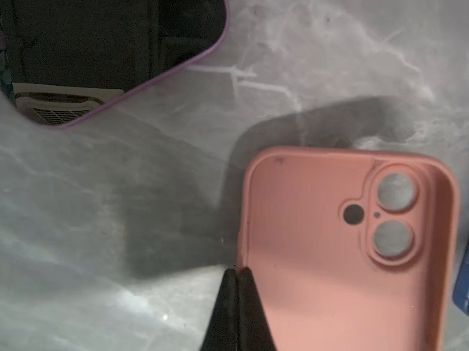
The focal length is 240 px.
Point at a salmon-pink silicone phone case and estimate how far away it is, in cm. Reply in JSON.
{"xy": [350, 301], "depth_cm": 11.2}
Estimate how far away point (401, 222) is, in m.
0.11
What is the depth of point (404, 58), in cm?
9.9
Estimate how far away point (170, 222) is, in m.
0.10
